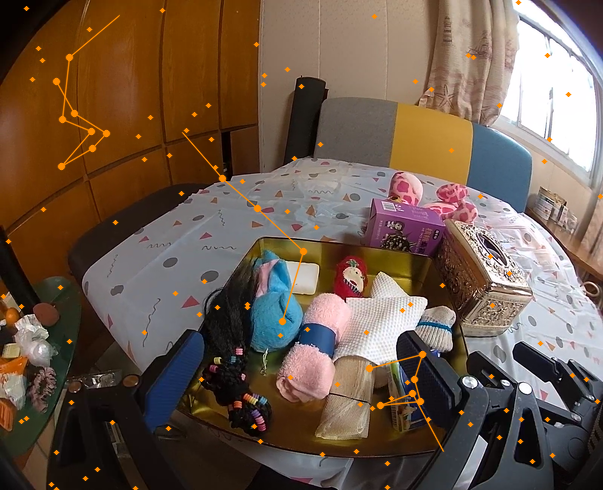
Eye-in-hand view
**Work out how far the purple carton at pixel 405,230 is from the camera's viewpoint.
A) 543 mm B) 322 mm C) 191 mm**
B

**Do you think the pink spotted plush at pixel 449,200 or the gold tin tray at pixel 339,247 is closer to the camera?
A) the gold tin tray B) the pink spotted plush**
A

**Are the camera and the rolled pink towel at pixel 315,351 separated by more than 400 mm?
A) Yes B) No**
B

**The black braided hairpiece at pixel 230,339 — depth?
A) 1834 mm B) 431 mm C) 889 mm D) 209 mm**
D

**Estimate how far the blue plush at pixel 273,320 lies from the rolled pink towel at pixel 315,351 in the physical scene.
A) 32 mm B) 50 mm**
B

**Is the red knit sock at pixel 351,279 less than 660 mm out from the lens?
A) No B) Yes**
B

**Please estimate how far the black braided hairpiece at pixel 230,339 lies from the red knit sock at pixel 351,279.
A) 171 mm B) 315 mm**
A

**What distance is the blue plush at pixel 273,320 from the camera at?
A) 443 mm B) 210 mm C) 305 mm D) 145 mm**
B

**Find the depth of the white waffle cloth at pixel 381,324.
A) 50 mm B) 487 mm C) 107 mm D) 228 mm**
D

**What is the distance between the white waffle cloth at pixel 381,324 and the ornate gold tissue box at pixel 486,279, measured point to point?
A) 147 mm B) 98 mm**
A

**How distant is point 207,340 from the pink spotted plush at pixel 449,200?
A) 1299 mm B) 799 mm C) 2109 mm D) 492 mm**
D

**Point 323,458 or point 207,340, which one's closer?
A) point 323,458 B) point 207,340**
A

